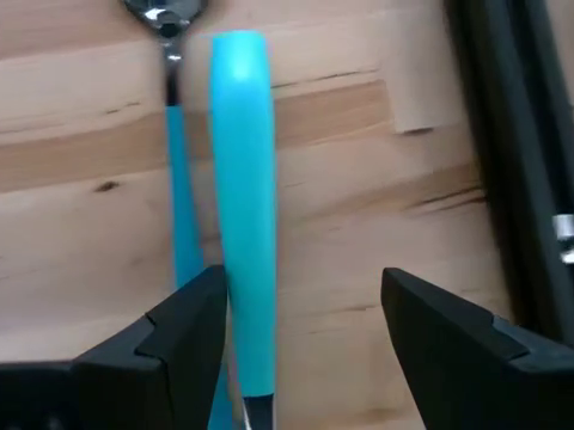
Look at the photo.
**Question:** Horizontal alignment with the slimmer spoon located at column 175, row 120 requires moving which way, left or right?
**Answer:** Left.

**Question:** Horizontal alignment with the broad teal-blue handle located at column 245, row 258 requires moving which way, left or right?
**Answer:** Left.

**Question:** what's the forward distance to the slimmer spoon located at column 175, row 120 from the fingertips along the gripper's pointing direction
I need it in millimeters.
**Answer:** 33 mm.

